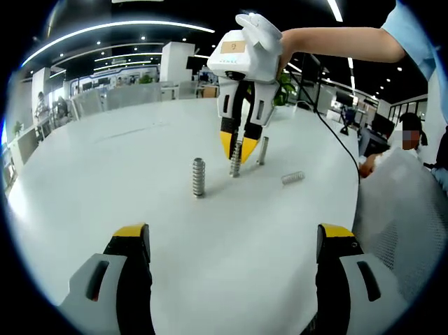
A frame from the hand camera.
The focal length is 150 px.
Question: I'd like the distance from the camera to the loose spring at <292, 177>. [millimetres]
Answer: about 257 mm

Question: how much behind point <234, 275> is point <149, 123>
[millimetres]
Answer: about 372 mm

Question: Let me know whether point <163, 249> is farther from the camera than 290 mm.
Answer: nope

